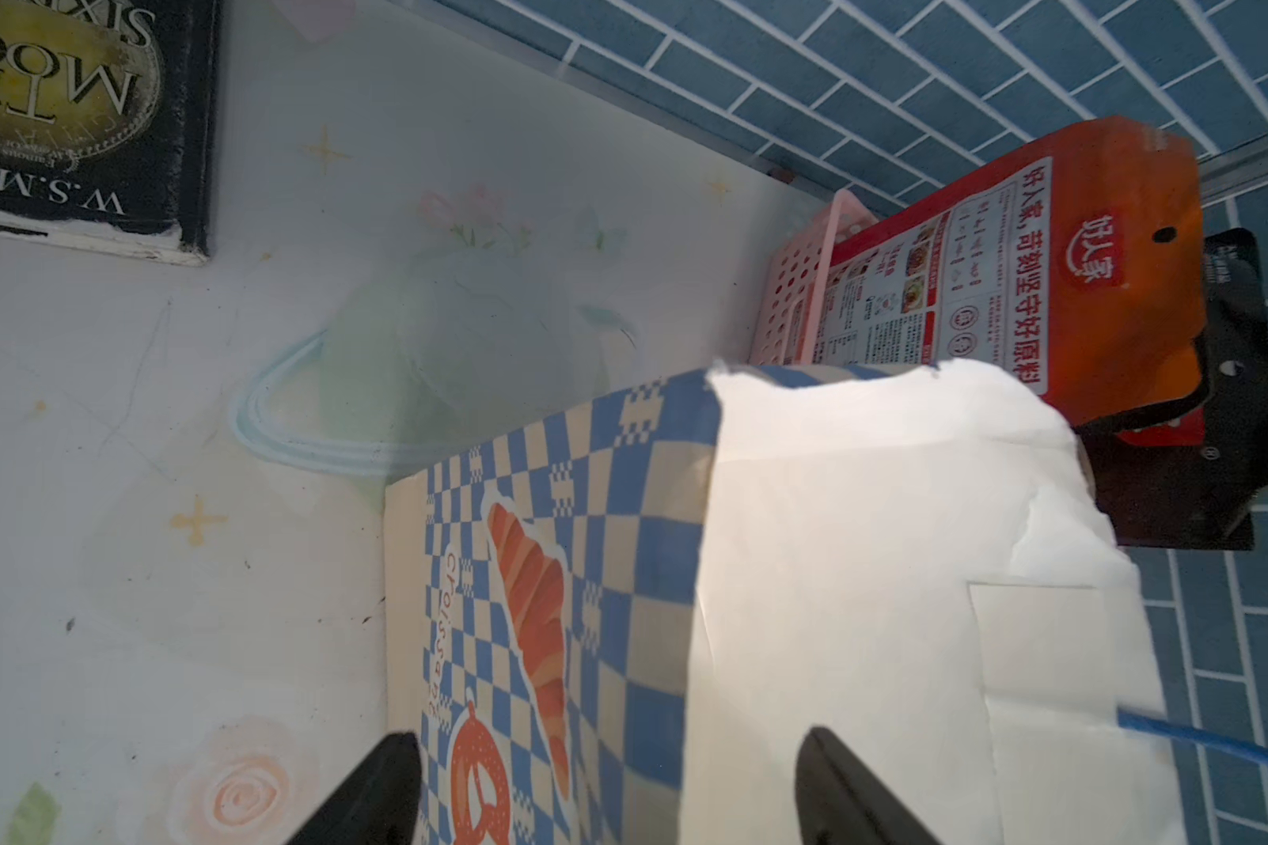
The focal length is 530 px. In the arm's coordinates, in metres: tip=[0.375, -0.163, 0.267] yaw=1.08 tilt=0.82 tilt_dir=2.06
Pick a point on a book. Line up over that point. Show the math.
Book: pixel (46, 111)
Where the gripper would land: (518, 685)
Offset right in the image ≈ -0.167 m
Offset up in the image ≈ 0.219 m
Image right, in the arm's axes = (cos(yaw), sin(yaw)) = (cos(1.08), sin(1.08)) = (0.471, 0.882)
Image up, in the arm's axes = (-sin(yaw), cos(yaw)) = (-0.882, 0.471)
Move = offset right · image right + offset up · image up = -0.167 · (0.471, 0.882) + 0.219 · (-0.882, 0.471) = (-0.272, -0.044) m
Target = tip + move = (0.375, -0.163) + (-0.272, -0.044) = (0.103, -0.207) m
Distance to move = √((-0.272)² + (-0.044)²) = 0.276 m
Lined up to begin with (within 0.02 m)? 0.276 ≥ 0.02, so no
